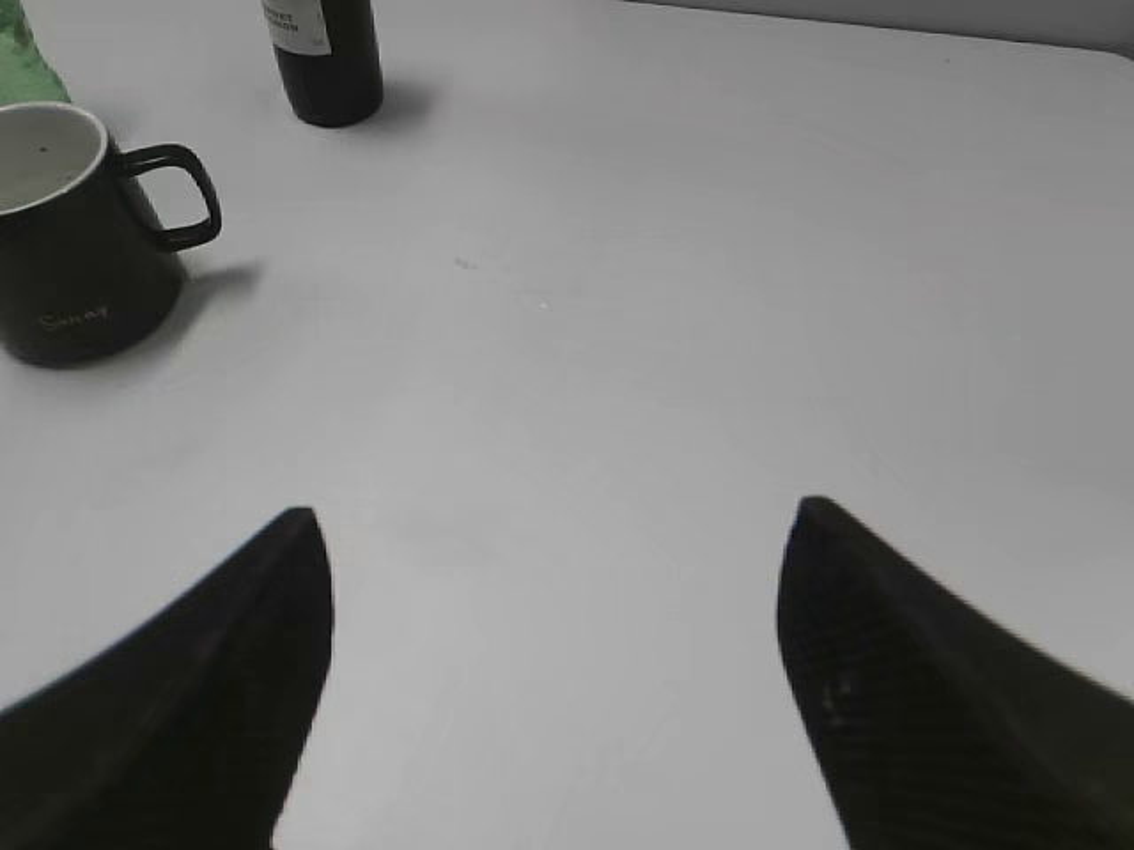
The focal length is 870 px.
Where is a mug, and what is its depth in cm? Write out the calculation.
Location: (80, 238)
Edge pixels: (110, 135), (110, 355)
Apparent size = 355 − 135 = 220 px
Real size ≈ 9.9 cm
Depth = focal length × real size ÷ apparent size = 870 × 9.9 ÷ 220 = 39.1 cm
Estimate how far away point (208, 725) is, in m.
0.080
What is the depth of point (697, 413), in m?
0.396
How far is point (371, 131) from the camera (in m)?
0.528
